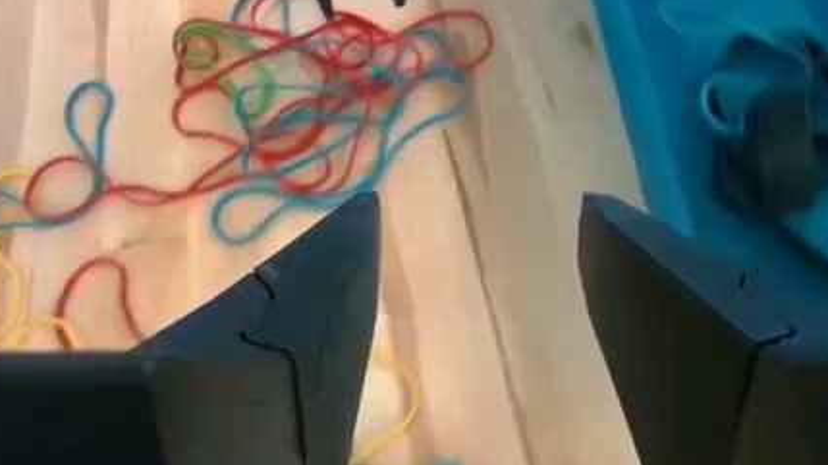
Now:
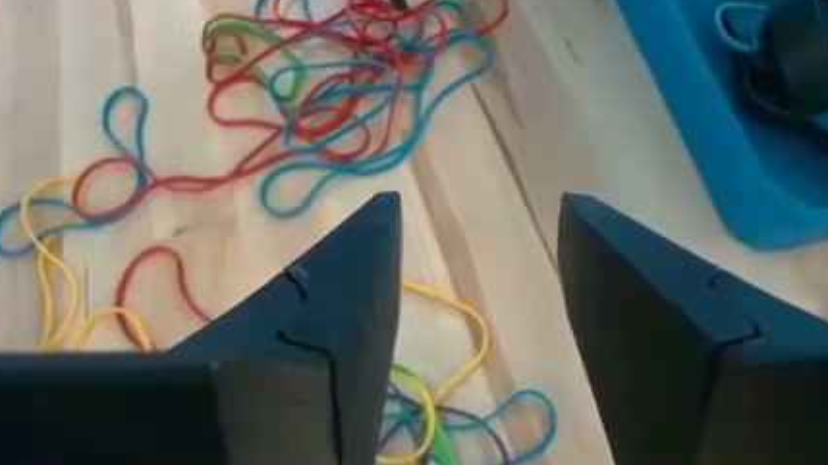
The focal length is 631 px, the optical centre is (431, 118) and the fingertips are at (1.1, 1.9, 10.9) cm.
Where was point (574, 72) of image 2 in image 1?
[551, 125]
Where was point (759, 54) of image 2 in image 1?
[741, 139]
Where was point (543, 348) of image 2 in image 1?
[471, 417]
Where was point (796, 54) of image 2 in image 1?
[777, 145]
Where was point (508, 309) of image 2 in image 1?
[442, 376]
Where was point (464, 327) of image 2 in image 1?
[395, 388]
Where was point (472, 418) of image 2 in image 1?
out of view
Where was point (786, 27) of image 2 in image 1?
[771, 120]
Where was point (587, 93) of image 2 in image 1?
[559, 153]
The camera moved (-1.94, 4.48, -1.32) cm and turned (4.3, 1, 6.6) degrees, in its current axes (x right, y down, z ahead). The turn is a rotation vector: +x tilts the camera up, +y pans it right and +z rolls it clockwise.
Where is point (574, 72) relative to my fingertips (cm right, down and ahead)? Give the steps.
Match in image 1: (551, 125)
Lens distortion: small
With the camera's turn undone = (551, 125) rotated by (-4.3, -1, -6.6) degrees = (543, 159)
Parallax in y = 159 - 72 = 87 px
Pixels from centre = 159 - 118 = 41 px
Depth = (focal length * move down - pixels from centre * move ahead) / parallax = (631 * 4.48 - 41 * (-1.32)) / 87 = (2826.88 - (-54.12)) / 87 = 2881 / 87 = 33.1 cm
Right of the camera = (x - centre x) * depth / focal length = (574 - 431) * 33.1 / 631 = 7.5 cm
Down from the camera = (y - centre y) * depth / focal length = (72 - 118) * 33.1 / 631 = -2.4 cm
From the fingertips = (right, down, depth) - fingertips = (7.5, -2.4, 33.1) - (1.1, 1.9, 10.9) = (6.4, -4.3, 22.2) cm
Would closing now pinch that exact spot? no
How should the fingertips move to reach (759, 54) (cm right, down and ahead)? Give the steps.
Match in image 1: (741, 139)
Lens distortion: small
With the camera's turn undone = (741, 139) rotated by (-4.3, -1, -6.6) degrees = (731, 151)
Parallax in y = 151 - 54 = 97 px
Pixels from centre = 151 - 118 = 33 px
Depth = (focal length * move down - pixels from centre * move ahead) / parallax = (631 * 4.48 - 33 * (-1.32)) / 97 = (2826.88 - (-43.56)) / 97 = 2870.44 / 97 = 29.6 cm
Right of the camera = (x - centre x) * depth / focal length = (759 - 431) * 29.6 / 631 = 15.4 cm
Down from the camera = (y - centre y) * depth / focal length = (54 - 118) * 29.6 / 631 = -3.0 cm
From the fingertips = (right, down, depth) - fingertips = (15.4, -3.0, 29.6) - (1.1, 1.9, 10.9) = (14.3, -4.9, 18.7) cm
Would closing now pinch that exact spot? no
